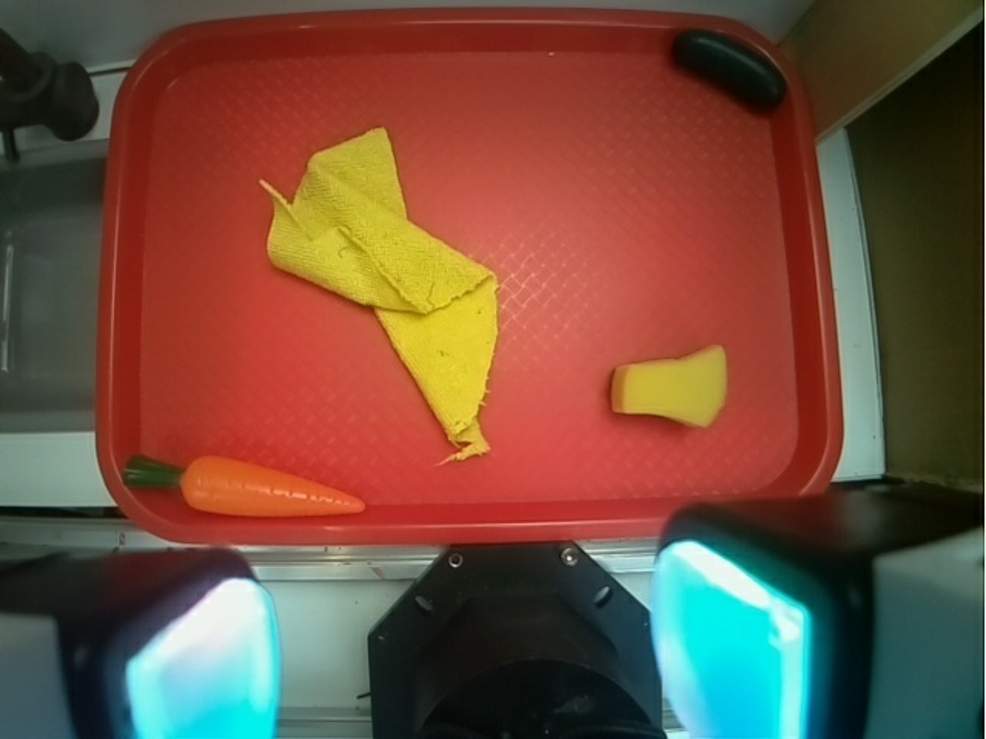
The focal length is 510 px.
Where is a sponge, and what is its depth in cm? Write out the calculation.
Pixel: (683, 391)
Opposite edges: (612, 386), (726, 386)
Size in the image = 726 - 612 = 114 px
Physical size ≈ 6.5 cm
Distance = focal length · physical size / size in the image = 510 · 6.5 / 114 = 29.1 cm
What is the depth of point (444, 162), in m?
0.304
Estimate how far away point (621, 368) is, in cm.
28.4
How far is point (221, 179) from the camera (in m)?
0.301
